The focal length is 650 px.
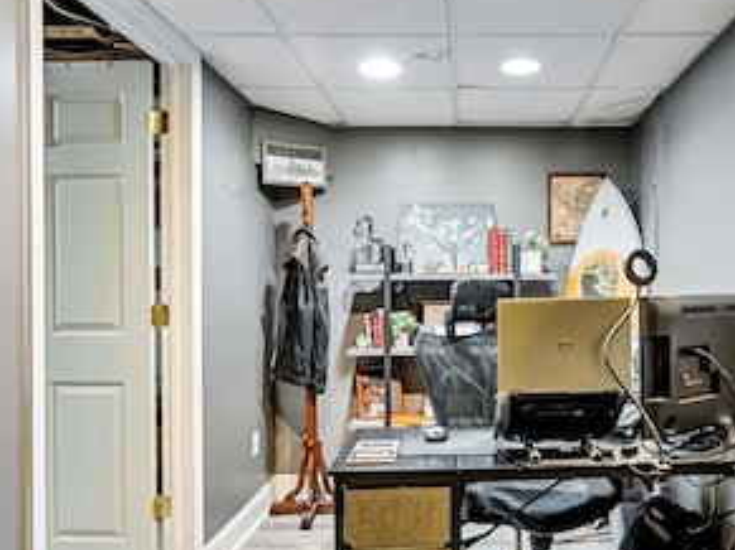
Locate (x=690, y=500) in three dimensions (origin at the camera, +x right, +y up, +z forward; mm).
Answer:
(1588, -1106, 2945)

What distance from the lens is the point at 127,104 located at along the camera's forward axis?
308 cm

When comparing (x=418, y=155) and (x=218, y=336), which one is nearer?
(x=218, y=336)

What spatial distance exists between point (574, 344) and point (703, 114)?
1697 millimetres

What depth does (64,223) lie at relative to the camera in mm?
3108

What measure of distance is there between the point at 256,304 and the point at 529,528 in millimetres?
2265

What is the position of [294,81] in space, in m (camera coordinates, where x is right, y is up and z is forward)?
(-0.34, 0.99, 3.48)

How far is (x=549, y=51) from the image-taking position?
287cm

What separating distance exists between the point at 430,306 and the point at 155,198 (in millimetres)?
1843

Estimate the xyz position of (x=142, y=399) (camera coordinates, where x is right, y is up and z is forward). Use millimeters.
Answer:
(-958, -558, 3019)

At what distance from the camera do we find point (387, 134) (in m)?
4.35

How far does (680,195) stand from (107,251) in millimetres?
2804

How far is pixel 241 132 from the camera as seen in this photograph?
381cm

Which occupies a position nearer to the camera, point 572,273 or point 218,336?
point 218,336

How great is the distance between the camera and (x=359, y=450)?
1975 millimetres

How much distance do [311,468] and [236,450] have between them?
1.90ft

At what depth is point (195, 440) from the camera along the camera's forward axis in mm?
3040

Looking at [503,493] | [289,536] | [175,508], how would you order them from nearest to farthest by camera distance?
[503,493], [175,508], [289,536]

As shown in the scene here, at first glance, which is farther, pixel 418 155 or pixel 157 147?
pixel 418 155

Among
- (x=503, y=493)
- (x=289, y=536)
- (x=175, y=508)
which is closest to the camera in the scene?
(x=503, y=493)

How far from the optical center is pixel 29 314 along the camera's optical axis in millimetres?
1962

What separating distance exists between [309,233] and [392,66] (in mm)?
1258

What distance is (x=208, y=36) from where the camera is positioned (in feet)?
9.59
